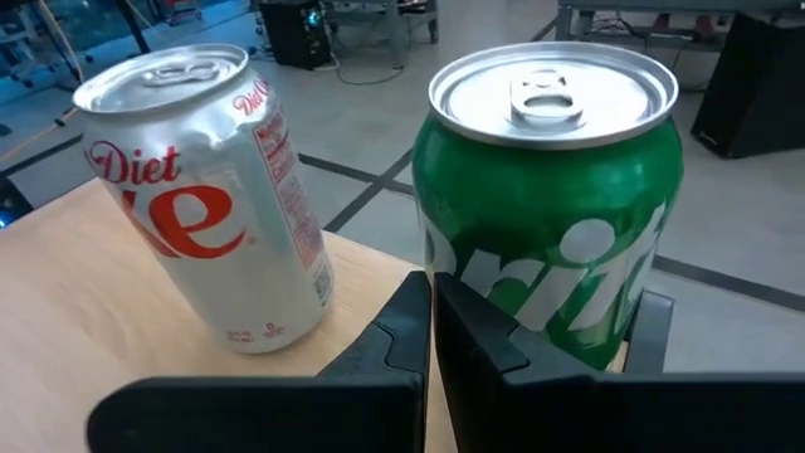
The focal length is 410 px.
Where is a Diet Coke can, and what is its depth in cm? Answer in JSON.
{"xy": [189, 150], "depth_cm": 12.2}
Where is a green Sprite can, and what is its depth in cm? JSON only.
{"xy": [549, 149], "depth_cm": 8.4}
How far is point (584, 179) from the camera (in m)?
0.087
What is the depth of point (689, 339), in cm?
118.8
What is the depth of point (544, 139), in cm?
8.4
